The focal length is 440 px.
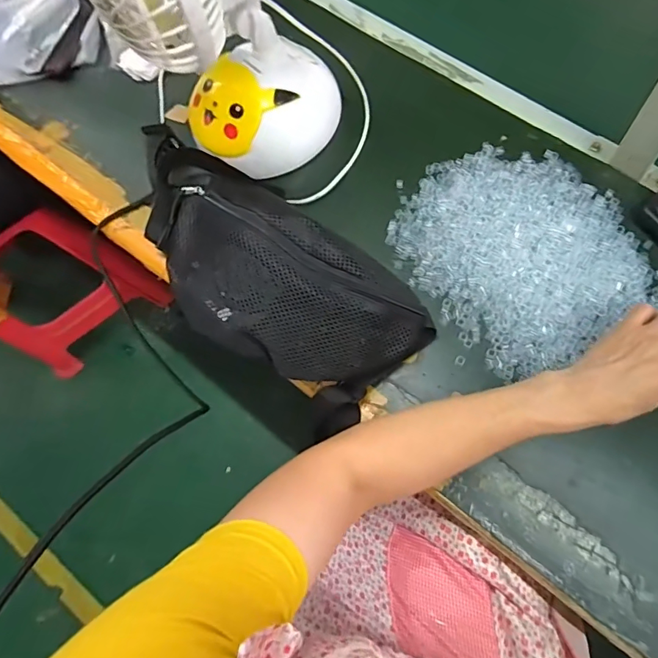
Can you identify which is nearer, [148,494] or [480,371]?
[480,371]

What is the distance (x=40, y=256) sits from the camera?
1.285m

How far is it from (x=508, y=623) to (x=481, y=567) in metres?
0.061

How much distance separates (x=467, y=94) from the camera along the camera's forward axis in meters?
0.529

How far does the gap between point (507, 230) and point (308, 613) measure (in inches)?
16.75

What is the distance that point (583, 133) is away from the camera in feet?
1.600

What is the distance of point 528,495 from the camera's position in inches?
14.71

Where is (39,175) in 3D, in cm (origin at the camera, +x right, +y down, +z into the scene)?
(-33.8, -18.4, 60.4)

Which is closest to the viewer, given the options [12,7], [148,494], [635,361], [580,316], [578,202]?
[635,361]

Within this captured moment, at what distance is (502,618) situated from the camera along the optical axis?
39.8 centimetres

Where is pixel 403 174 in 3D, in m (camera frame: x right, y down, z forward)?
(0.090, -0.175, 0.502)

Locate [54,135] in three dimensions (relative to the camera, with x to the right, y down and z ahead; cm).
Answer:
(-32.8, -23.8, 61.9)

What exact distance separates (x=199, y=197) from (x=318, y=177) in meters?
0.131

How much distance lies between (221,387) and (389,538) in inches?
34.43

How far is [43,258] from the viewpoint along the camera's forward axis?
1288 millimetres

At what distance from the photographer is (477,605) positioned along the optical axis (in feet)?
1.328

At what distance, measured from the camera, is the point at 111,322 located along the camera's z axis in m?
1.286

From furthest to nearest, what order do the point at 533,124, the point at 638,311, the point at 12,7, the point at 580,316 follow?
1. the point at 12,7
2. the point at 533,124
3. the point at 580,316
4. the point at 638,311

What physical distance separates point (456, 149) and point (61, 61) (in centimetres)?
51.0

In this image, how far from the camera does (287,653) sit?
227 mm

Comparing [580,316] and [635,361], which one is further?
[580,316]

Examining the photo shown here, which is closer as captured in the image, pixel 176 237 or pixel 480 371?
pixel 480 371

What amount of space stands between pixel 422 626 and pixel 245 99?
0.559 meters
